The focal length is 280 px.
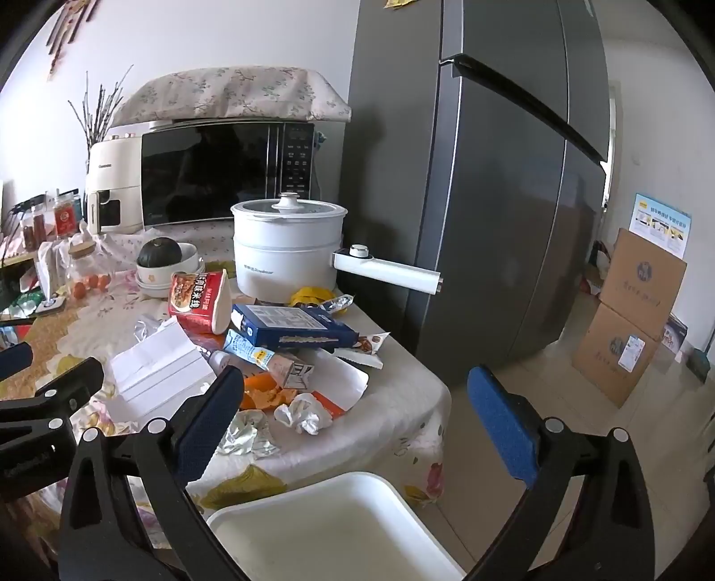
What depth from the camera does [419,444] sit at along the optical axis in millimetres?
336

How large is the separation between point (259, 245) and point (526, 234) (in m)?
0.597

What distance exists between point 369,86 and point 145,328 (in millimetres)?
834

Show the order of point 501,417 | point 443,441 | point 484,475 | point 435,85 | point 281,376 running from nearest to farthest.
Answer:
point 501,417 → point 281,376 → point 443,441 → point 435,85 → point 484,475

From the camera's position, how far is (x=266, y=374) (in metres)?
0.311

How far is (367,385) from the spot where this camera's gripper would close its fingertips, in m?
0.237

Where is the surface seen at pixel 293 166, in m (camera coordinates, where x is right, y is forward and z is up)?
(-0.156, 0.614, 0.307)

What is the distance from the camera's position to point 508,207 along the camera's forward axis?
51.2 cm

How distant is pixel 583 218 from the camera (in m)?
0.685

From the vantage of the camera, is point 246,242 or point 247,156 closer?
point 246,242

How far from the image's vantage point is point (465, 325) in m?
0.615

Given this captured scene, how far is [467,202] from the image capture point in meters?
0.465

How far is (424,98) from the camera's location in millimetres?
453

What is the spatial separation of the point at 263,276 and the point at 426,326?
1.119 feet

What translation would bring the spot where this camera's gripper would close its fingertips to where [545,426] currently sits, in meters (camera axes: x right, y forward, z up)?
(0.056, -0.068, -0.004)

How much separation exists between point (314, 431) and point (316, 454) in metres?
0.028

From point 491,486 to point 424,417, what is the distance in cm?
38.9

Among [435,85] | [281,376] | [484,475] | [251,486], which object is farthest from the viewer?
[484,475]

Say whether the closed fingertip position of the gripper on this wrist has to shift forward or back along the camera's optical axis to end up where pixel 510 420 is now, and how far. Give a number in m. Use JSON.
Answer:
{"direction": "back", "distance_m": 0.058}

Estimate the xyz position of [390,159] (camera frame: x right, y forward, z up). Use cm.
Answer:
(8.0, 61.4, 32.1)

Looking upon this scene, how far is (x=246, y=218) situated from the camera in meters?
0.438

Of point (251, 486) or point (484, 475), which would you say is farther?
point (484, 475)

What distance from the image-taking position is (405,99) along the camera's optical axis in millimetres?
513

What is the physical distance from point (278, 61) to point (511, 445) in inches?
42.47

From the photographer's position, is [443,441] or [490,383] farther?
[443,441]

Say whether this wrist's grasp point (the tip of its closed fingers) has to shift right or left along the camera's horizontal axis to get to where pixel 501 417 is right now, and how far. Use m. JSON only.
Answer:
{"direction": "right", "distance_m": 0.047}

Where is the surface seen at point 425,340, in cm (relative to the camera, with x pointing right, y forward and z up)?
(14.7, 57.9, -10.5)
